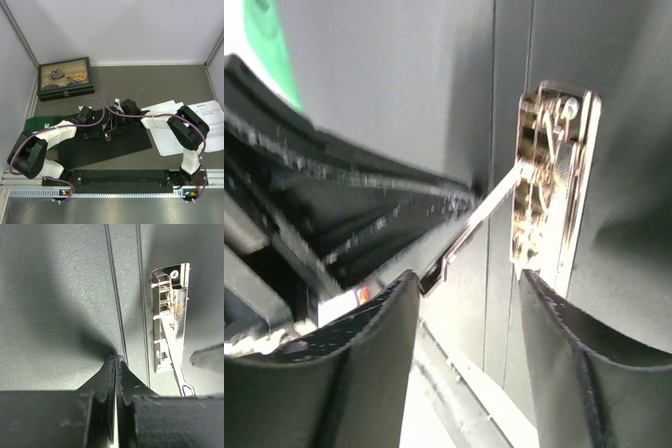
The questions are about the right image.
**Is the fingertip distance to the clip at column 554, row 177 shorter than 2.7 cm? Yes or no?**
No.

